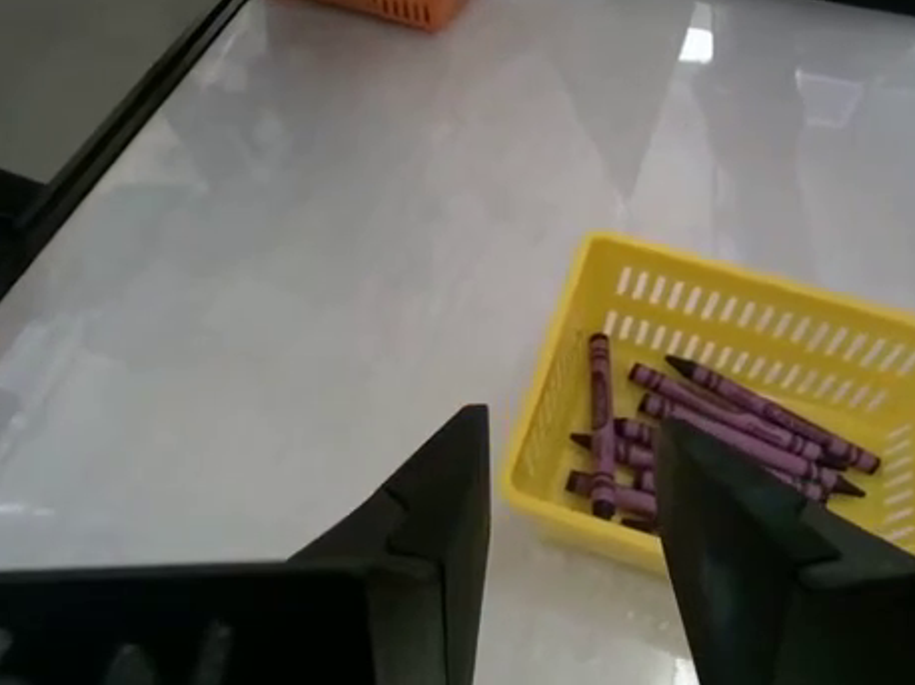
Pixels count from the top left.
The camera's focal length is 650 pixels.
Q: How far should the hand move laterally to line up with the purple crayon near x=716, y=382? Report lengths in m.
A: right by 0.070 m
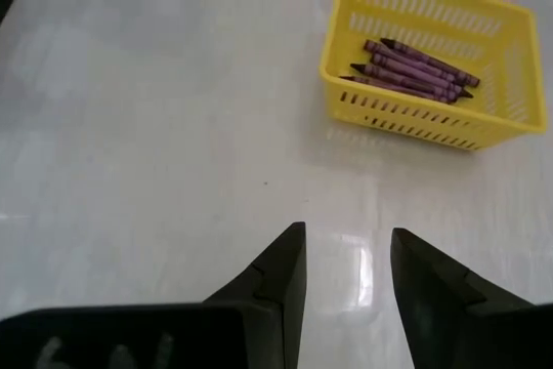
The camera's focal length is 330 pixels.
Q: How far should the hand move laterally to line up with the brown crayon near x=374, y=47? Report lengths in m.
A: right by 0.034 m
